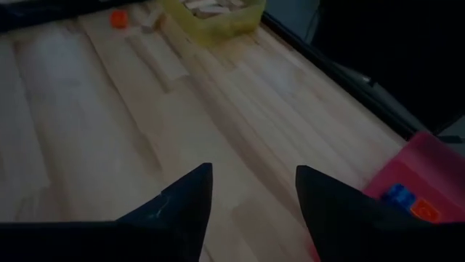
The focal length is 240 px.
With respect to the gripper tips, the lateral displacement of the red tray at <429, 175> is 302 millimeters to the right.
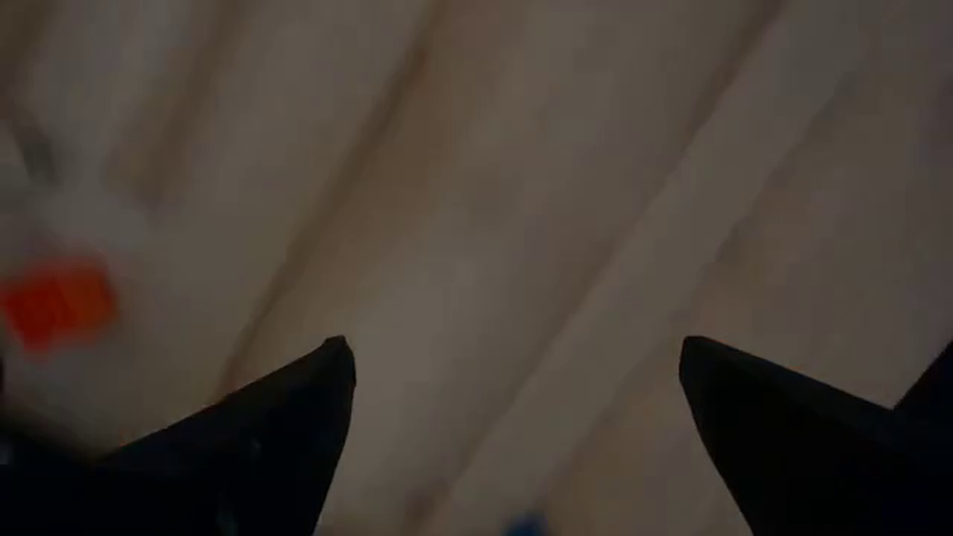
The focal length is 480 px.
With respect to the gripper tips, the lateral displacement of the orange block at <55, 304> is 205 millimeters to the left.
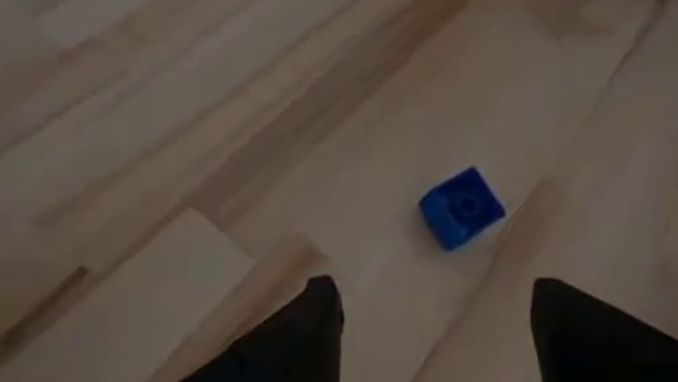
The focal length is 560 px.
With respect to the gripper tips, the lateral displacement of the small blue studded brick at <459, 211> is 25 millimeters to the right.
